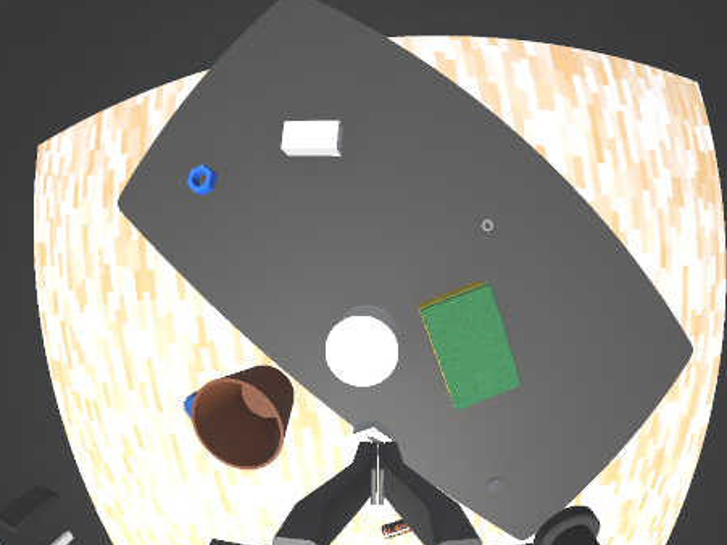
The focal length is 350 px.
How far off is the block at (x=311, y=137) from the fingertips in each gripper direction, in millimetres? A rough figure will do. Left: 58 mm, up: 200 mm, forward: 155 mm.
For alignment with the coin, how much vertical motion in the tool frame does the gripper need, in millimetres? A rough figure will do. Down: 148 mm.
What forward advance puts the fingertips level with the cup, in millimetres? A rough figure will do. 165 mm.
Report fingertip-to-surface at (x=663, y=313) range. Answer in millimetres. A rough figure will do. 368 mm.
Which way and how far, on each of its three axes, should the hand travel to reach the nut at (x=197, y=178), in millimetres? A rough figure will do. Left: 184 mm, up: 179 mm, forward: 182 mm.
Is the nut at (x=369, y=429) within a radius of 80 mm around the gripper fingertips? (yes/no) No.
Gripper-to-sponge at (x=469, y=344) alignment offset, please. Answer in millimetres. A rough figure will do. Right: 75 mm, up: 23 mm.
